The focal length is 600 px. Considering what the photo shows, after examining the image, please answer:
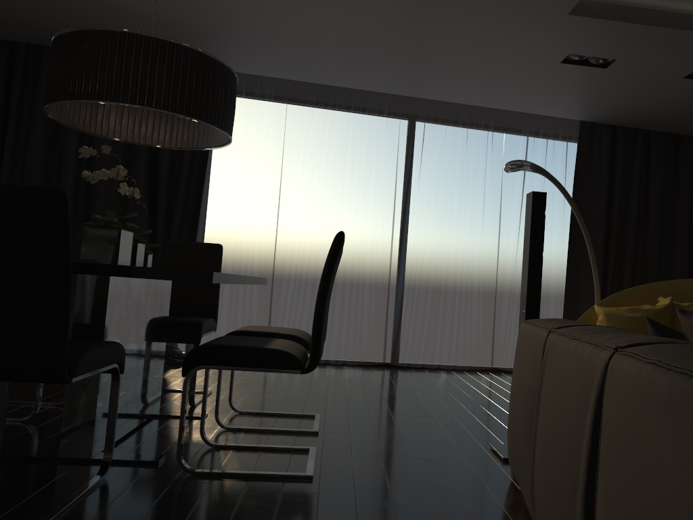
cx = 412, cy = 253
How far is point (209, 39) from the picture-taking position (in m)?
4.43

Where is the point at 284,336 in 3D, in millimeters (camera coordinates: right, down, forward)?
(-635, 409, 2967)

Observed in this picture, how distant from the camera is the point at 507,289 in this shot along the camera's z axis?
19.7 ft

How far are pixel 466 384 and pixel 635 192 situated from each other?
8.66 ft

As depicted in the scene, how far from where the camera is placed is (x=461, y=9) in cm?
368

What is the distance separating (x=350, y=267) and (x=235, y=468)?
3.45 meters

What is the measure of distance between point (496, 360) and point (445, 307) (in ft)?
2.44

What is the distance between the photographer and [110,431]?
218 cm

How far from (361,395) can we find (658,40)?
311 centimetres

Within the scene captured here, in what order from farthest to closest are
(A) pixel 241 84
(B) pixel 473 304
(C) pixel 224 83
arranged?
(B) pixel 473 304 → (A) pixel 241 84 → (C) pixel 224 83

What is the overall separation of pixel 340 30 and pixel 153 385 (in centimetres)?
259

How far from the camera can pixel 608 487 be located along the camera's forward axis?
106cm

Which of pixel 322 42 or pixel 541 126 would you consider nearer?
pixel 322 42

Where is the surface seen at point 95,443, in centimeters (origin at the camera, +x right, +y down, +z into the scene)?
(-123, 74, 232)

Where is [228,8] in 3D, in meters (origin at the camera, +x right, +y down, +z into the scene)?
(-1.20, -1.61, 3.90)

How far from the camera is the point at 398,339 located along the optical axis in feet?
18.8

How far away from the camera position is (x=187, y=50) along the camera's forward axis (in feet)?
8.32

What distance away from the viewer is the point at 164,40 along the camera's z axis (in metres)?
2.48

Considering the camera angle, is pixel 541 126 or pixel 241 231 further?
pixel 541 126

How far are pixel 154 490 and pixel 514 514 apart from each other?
4.07 feet

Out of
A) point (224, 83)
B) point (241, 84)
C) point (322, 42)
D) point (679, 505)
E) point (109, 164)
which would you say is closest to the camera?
point (679, 505)

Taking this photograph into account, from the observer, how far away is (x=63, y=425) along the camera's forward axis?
2.28 meters

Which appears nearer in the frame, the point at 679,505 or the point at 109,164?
the point at 679,505
